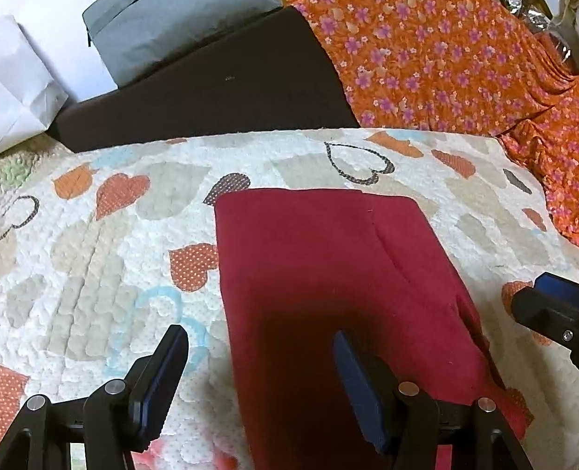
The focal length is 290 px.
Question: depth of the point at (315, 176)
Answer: 0.385 m.

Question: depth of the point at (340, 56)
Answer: 0.455 m.

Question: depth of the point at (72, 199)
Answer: 0.328 m.

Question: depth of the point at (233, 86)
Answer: 0.470 m.

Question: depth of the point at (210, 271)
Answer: 0.264 m.

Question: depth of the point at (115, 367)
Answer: 0.177 m.

